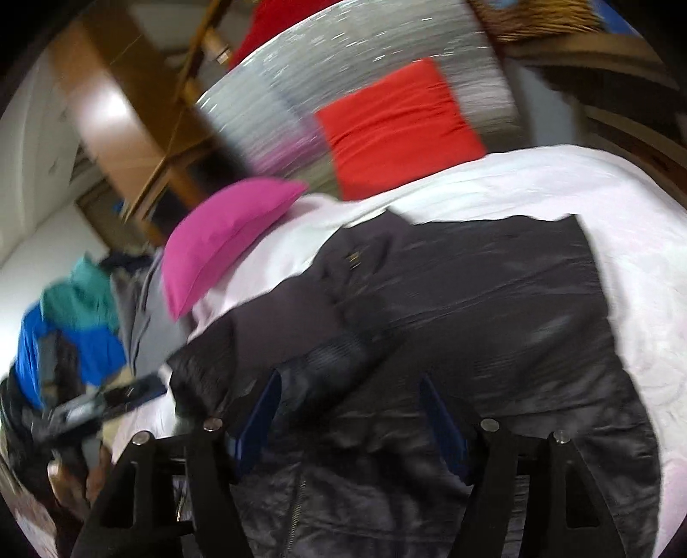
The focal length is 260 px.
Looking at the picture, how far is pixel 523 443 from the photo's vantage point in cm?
6.2

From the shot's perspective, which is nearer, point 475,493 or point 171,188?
point 475,493

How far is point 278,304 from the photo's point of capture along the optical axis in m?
0.249

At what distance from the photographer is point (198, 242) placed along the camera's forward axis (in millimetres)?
470

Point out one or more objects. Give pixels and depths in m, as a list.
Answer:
- ribbed cuff [344,348]: 0.205 m

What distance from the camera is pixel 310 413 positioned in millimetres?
201

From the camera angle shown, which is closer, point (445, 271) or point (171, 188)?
point (445, 271)

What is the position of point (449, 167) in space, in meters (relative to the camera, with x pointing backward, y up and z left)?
(-0.527, 0.317, -0.238)

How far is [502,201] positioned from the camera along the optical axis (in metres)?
0.319

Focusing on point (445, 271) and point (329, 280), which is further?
point (329, 280)

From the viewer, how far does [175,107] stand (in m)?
0.685

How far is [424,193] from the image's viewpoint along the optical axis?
17.69 inches

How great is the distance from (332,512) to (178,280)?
52.2cm

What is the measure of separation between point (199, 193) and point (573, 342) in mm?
1046

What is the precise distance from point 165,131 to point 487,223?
108.9 centimetres

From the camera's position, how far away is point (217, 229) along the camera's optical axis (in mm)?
472

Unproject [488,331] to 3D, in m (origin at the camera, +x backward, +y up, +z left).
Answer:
(-0.180, -0.022, -0.107)

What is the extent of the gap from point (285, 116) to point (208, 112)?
12.81 inches
